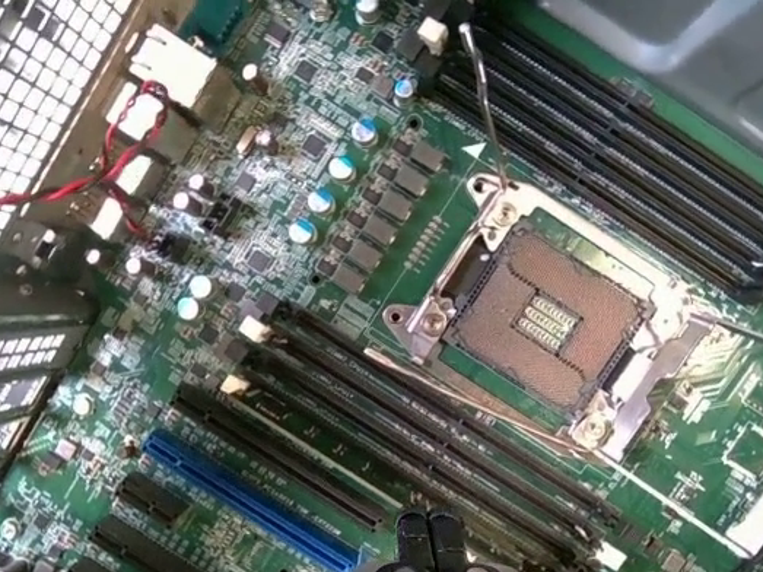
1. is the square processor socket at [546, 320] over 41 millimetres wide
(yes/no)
Yes.
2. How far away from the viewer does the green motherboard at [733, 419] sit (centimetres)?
21.0 centimetres.
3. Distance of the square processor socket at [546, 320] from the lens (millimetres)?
208 millimetres.
